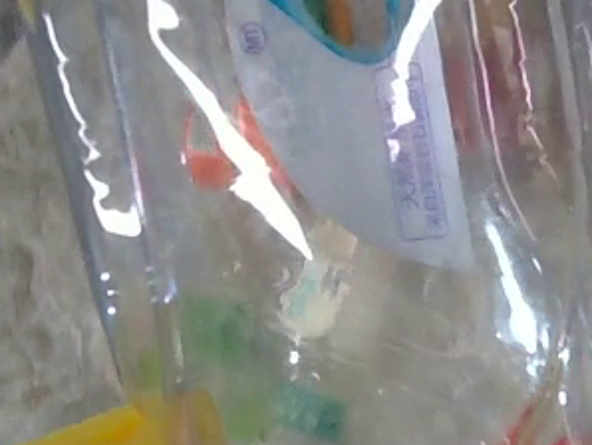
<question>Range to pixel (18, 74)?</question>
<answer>It's roughly 67.1 centimeters from the lens.</answer>
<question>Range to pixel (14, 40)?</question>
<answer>It's roughly 75.4 centimeters from the lens.</answer>
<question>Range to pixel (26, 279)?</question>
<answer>It's roughly 57.9 centimeters from the lens.</answer>
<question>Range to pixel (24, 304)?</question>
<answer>It's roughly 56.9 centimeters from the lens.</answer>
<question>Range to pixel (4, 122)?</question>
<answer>It's roughly 65.4 centimeters from the lens.</answer>
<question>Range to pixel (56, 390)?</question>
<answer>It's roughly 52.9 centimeters from the lens.</answer>
